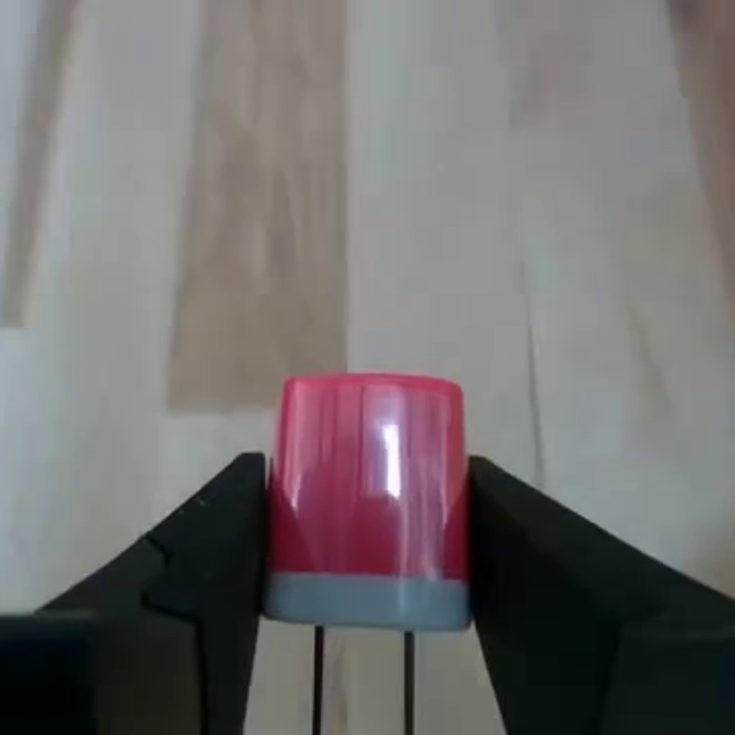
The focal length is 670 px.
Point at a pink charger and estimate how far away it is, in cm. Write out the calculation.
Location: (368, 462)
Endpoints: (366, 374), (366, 625)
Size in pixels = 625 - 374 = 251 px
Real size: about 3.3 cm
Depth = focal length * real size / size in pixels = 670 * 3.3 / 251 = 8.8 cm
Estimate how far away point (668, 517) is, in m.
0.138
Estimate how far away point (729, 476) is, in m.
0.138
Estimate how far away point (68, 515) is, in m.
0.161
